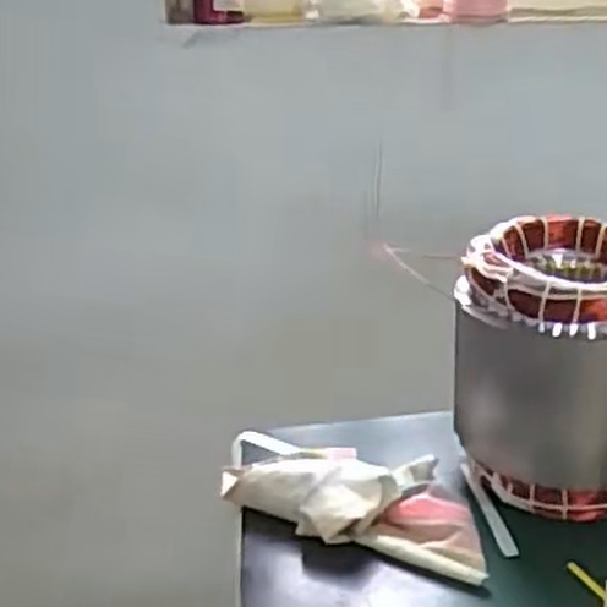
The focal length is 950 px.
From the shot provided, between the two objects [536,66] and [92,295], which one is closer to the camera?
[536,66]

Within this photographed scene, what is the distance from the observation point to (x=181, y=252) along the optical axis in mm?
1200

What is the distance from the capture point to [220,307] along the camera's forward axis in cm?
120.8

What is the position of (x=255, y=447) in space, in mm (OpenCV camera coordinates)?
(-33, 102, 708)

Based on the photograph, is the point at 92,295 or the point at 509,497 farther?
the point at 92,295

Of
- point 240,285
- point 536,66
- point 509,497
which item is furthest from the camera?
point 240,285

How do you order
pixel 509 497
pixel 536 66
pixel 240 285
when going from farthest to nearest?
pixel 240 285 → pixel 536 66 → pixel 509 497

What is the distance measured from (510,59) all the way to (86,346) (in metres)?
0.628

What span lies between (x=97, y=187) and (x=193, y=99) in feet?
0.629

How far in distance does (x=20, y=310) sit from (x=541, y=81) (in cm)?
70.6

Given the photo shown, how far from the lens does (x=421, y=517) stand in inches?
23.78

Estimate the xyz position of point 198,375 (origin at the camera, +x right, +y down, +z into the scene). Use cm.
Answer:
(-12.7, 8.7, 121.9)

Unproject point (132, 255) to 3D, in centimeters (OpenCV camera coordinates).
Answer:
(-21.0, -6.2, 121.0)

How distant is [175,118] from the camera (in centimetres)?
109.9

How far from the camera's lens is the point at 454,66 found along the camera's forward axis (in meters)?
1.022

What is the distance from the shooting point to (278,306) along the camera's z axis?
3.919 ft

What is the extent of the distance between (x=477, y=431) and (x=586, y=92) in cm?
50.9

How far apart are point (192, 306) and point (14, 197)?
0.264 m

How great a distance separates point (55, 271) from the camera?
1234 millimetres

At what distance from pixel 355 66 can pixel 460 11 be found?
0.464 feet

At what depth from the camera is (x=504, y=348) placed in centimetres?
59.1

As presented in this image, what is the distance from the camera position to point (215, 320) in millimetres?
1211
